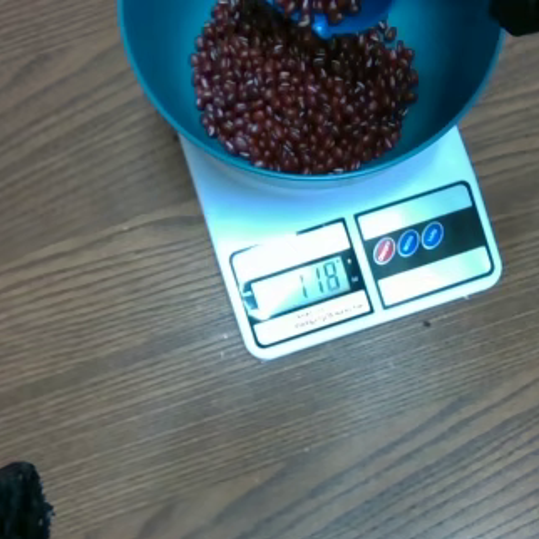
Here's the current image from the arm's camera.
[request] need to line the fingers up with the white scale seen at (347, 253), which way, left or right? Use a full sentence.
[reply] With respect to the fingers, the white scale seen at (347, 253) is located on the right.
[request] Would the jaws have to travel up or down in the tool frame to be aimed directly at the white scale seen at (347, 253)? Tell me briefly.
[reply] Go down.
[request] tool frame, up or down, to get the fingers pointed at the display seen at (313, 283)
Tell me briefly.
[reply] You'd move down.
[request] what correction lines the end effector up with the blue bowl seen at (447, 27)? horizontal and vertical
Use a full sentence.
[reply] Aiming the tool tip at the blue bowl seen at (447, 27) without moving forward requires 7.0 centimetres to the right and 7.8 centimetres up.
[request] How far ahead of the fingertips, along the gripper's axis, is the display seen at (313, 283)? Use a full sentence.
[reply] The fingertips would draw level with the display seen at (313, 283) after a forward move of 20.6 centimetres.
